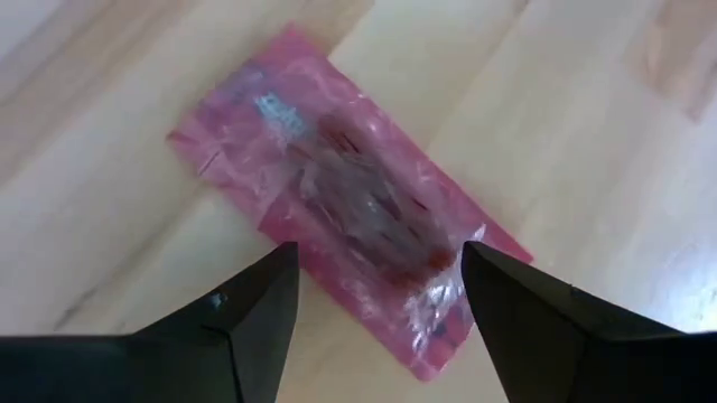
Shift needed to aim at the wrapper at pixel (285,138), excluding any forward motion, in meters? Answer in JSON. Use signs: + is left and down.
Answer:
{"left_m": 0.033, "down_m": -0.033}
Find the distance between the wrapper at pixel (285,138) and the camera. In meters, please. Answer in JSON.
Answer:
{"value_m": 0.116}
